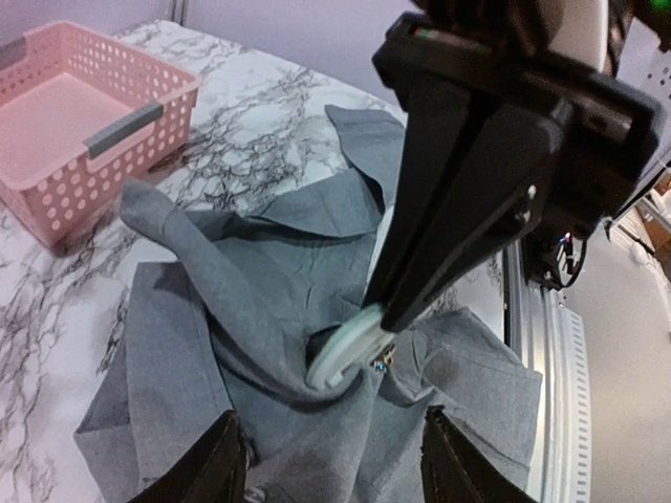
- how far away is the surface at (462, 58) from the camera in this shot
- The estimated depth of the surface at (462, 58) from the camera is 9.7cm.
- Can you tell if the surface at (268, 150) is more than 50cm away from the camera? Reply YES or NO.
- NO.
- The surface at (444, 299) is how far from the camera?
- The surface at (444, 299) is at a depth of 34.0cm.
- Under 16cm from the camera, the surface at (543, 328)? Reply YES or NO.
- NO.
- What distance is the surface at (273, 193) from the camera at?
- Measured from the camera, the surface at (273, 193) is 35.8cm away.
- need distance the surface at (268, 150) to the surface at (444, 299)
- The straight-line distance between the surface at (268, 150) and the surface at (444, 299) is 25.2cm.
